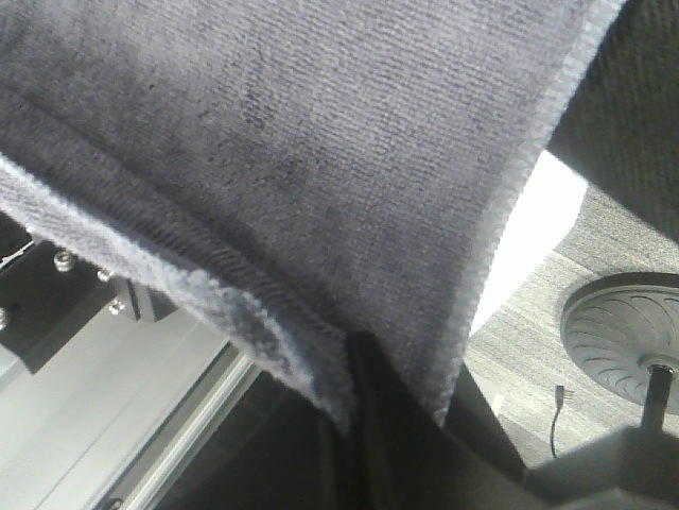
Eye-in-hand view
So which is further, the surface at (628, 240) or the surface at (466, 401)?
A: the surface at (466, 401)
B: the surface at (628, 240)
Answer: B: the surface at (628, 240)
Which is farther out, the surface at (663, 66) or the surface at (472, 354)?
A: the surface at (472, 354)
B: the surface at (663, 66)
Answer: A: the surface at (472, 354)
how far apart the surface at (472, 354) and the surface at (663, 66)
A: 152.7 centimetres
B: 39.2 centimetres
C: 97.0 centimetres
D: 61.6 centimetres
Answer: A: 152.7 centimetres
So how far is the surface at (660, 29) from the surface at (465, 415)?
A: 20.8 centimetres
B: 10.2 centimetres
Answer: A: 20.8 centimetres
